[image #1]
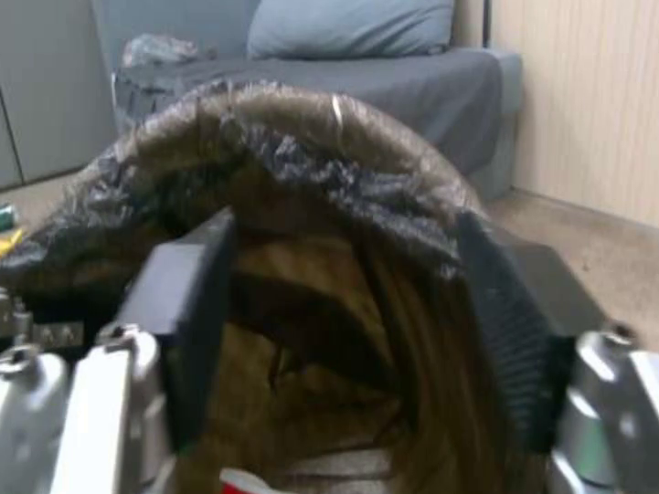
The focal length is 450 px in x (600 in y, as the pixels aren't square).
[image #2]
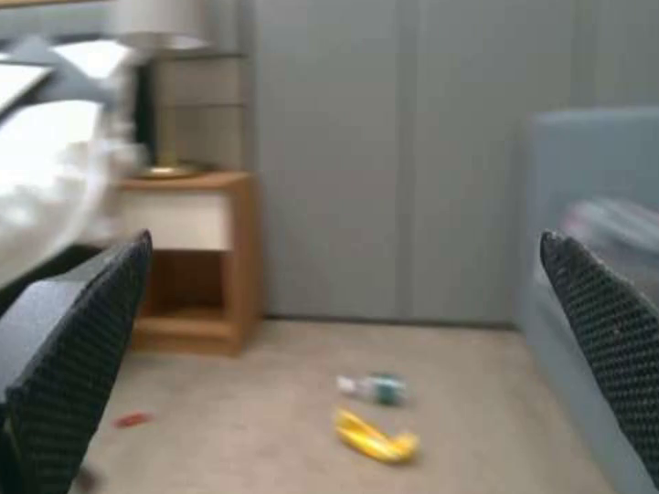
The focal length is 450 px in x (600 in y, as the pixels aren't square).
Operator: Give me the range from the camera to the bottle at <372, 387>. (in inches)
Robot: 48.9 in
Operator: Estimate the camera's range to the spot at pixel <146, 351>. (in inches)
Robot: 58.9 in
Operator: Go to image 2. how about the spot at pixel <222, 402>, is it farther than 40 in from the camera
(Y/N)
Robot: Y
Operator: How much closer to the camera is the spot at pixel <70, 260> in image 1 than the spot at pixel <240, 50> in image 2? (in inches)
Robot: 52.7 in
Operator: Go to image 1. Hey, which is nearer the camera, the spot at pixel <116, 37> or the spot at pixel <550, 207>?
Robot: the spot at pixel <550, 207>
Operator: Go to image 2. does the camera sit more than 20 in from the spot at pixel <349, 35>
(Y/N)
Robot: Y
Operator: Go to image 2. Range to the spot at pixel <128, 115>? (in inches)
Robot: 58.5 in
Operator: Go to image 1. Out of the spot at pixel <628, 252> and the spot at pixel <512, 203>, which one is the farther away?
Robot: the spot at pixel <512, 203>
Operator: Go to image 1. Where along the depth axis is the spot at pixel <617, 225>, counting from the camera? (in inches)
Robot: 41.1 in
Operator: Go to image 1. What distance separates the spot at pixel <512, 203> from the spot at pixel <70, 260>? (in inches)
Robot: 45.4 in
